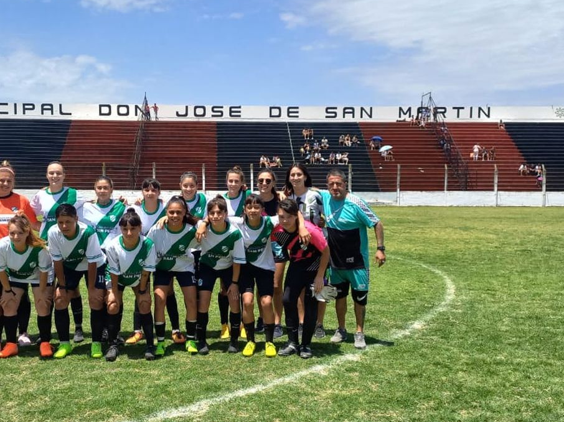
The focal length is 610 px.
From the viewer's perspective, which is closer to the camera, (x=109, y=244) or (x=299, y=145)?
(x=109, y=244)

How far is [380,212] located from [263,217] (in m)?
24.6

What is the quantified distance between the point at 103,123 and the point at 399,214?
93.5 ft

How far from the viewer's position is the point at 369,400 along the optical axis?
4.91 meters

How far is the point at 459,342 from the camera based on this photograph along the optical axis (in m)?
6.69

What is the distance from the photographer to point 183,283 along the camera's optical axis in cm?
645

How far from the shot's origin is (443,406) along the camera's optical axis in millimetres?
4808

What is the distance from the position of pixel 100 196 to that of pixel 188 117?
44.7 m

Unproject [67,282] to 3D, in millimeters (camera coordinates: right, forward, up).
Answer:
(-2329, 6412, -776)

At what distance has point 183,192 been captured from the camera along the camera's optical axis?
694 centimetres

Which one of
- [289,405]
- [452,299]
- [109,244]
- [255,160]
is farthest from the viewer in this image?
[255,160]

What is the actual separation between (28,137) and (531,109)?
4105 centimetres

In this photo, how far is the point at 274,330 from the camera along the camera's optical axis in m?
6.97

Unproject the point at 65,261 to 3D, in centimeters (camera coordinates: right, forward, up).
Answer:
(-232, 634, -54)

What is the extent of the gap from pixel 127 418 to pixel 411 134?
153ft

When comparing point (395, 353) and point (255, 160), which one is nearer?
point (395, 353)

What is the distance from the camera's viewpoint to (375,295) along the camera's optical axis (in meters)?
9.52

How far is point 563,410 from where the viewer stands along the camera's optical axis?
4.80m

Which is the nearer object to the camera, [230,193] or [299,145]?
[230,193]

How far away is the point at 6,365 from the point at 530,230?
728 inches

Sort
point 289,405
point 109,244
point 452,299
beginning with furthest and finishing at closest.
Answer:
point 452,299 → point 109,244 → point 289,405

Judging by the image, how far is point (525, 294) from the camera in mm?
9484

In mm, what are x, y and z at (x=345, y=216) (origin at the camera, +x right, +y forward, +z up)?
(679, 6680, -66)
